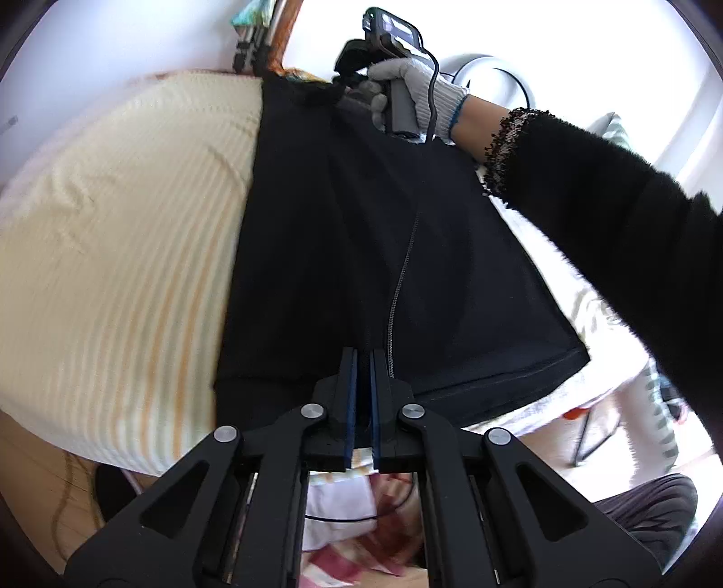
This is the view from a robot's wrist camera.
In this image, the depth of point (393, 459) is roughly 62 millimeters.
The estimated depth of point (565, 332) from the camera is 206 millimeters.
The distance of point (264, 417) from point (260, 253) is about 93 millimeters.
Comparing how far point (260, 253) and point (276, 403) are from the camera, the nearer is point (276, 403).
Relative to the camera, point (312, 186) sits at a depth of 198 millimeters.
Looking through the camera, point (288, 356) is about 125 millimeters away.
